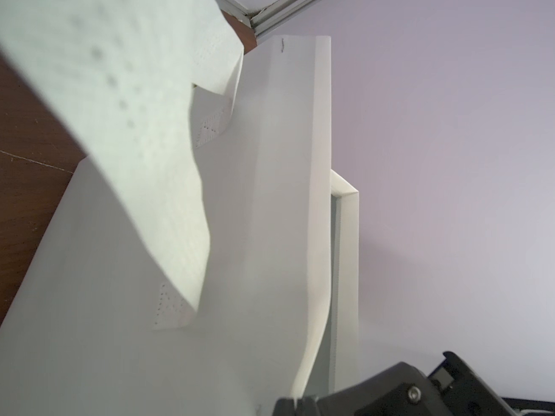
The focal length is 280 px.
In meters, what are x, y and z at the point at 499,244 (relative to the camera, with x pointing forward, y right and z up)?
(0.486, 0.403, -0.062)

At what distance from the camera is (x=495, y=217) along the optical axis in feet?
1.629

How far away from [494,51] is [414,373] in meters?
0.620

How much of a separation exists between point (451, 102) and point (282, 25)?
0.433 meters

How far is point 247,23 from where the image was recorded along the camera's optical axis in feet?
2.409

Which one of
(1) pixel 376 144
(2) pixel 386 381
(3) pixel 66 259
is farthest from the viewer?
(1) pixel 376 144

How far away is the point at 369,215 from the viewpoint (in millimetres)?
612

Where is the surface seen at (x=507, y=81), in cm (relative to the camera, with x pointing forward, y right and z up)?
(51.4, 41.7, 21.2)

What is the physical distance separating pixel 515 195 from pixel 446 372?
487 millimetres

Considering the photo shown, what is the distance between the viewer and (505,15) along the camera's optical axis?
0.520 metres

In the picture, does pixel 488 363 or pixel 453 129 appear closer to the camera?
pixel 488 363

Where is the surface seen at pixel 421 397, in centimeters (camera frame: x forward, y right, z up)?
(12.1, 6.8, -8.3)

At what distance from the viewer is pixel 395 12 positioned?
24.25 inches

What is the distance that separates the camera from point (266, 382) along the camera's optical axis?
0.103m

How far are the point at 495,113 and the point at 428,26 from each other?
0.210 metres

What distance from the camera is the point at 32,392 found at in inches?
7.07

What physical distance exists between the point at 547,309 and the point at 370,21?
2.020 ft

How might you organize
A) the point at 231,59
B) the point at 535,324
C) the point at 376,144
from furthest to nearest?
the point at 376,144 → the point at 535,324 → the point at 231,59

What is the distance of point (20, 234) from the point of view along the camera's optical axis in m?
0.281

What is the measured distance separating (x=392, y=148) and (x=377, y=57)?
7.47 inches

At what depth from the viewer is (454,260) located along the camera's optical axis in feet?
1.692

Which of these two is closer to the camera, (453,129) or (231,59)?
(231,59)

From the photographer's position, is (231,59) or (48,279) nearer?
(231,59)
